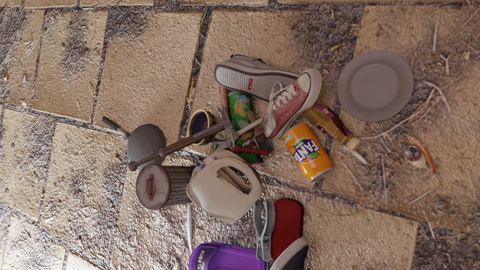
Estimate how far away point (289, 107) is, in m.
0.848
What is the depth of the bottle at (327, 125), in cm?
87.7
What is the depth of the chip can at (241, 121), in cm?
100.3
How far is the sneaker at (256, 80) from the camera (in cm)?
97.8
